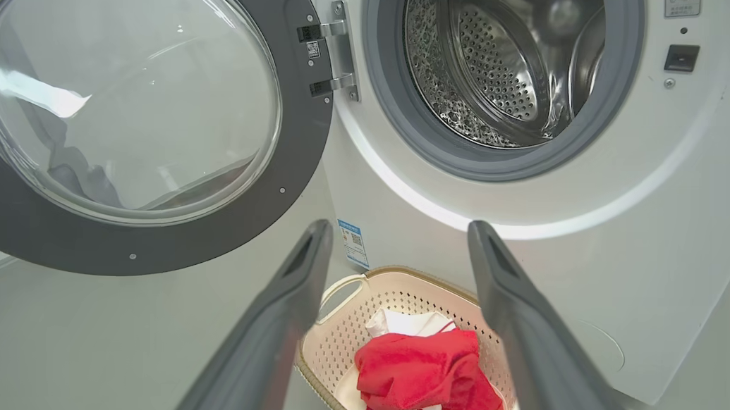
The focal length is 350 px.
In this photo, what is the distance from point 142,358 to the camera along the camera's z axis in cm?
63.4

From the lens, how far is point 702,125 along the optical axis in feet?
0.83

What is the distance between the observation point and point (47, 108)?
309 millimetres

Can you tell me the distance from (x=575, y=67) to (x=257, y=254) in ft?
2.56

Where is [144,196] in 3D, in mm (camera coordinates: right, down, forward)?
(-237, -10, 382)

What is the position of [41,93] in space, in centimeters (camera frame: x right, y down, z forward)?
(-28.3, -9.8, 30.4)

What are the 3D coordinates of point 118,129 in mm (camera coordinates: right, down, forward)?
(-241, -74, 344)

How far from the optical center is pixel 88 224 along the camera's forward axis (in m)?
0.38

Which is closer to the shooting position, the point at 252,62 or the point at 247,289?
the point at 252,62

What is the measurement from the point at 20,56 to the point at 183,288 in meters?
0.59

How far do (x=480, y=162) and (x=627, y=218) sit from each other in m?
0.17

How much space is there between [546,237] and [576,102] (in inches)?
14.63

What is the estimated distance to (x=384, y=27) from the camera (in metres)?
0.44

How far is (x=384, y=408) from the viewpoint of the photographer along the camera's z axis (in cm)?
41.0

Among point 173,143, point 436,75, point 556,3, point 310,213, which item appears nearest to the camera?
point 173,143

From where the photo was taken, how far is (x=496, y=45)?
665 millimetres

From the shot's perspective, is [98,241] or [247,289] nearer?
[98,241]

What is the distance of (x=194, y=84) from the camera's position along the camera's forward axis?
1.202ft

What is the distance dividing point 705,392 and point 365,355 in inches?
18.90

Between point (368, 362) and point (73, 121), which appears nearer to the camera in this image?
point (73, 121)

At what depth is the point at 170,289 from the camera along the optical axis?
78.4 cm

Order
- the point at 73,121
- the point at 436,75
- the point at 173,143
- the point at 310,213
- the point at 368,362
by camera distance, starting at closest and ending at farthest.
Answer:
the point at 73,121 < the point at 173,143 < the point at 368,362 < the point at 436,75 < the point at 310,213

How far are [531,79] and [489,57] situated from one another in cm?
9.6
